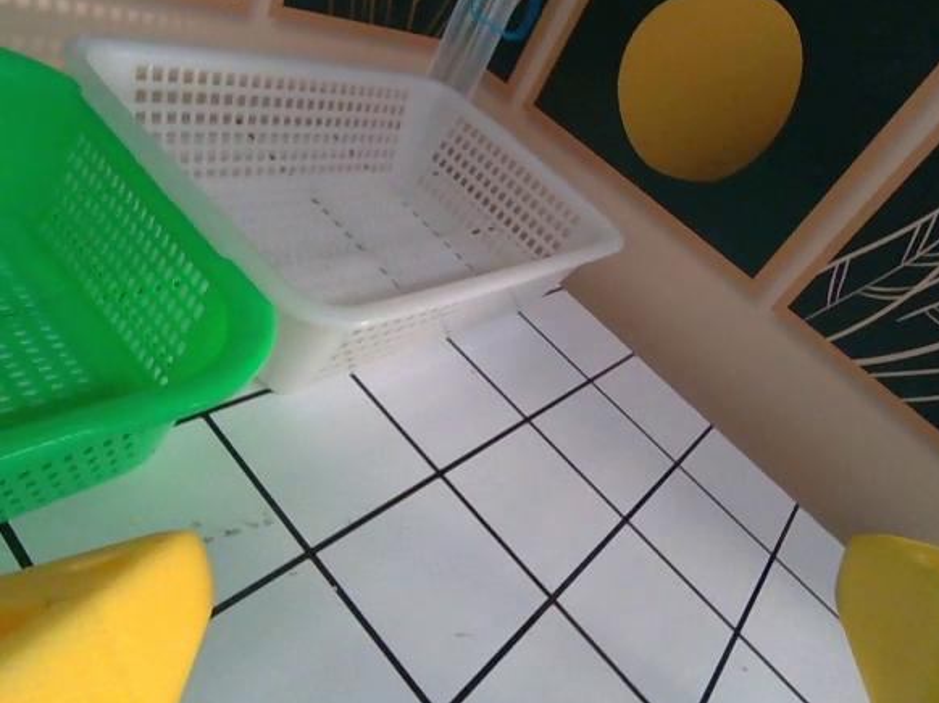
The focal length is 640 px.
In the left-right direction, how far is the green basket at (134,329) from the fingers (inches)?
7.9 in to the left.
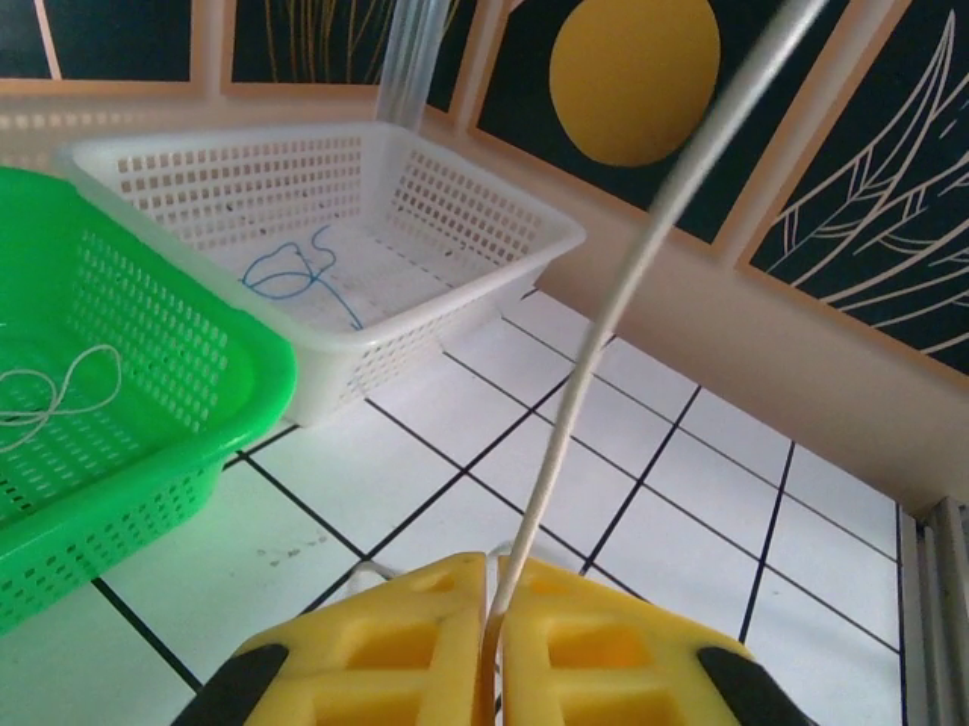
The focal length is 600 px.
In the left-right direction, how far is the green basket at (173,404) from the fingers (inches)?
7.1 in to the left.
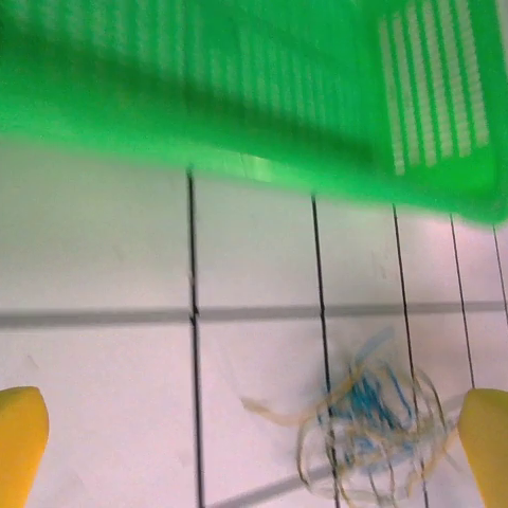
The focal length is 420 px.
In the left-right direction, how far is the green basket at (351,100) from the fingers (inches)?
3.3 in to the right.
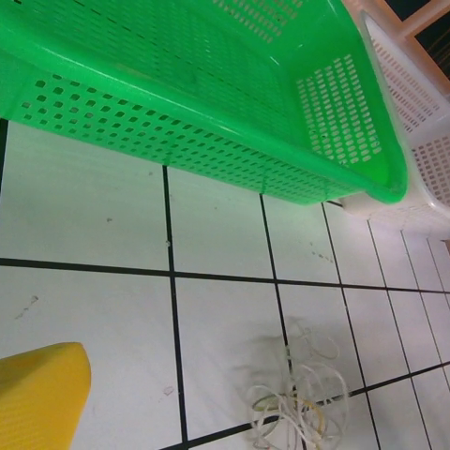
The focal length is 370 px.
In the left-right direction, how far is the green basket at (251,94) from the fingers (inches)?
0.7 in to the left.
